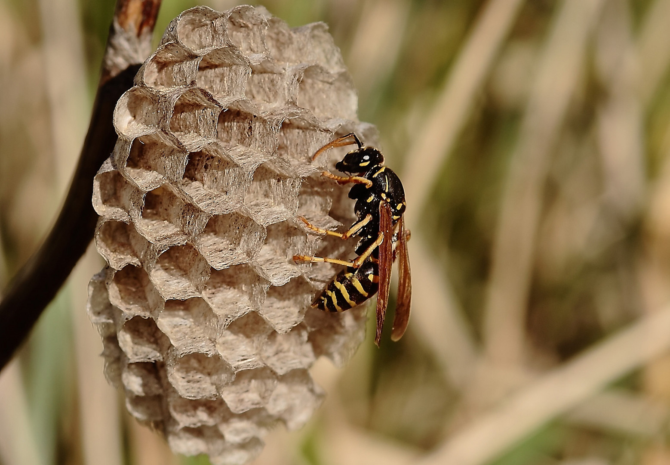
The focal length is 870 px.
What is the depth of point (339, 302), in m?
0.088
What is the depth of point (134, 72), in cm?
7.7
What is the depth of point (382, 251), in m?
0.100
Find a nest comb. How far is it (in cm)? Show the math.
Pixel: (222, 230)
Opposite edges: (212, 462), (242, 6)
Span in pixels = sqrt((242 - 212)^2 + (462 - 6)^2) = 457 px
True span ≈ 4.4 cm
Depth = focal length * true span / span in pixels = 870 * 4.4 / 457 = 8.4 cm
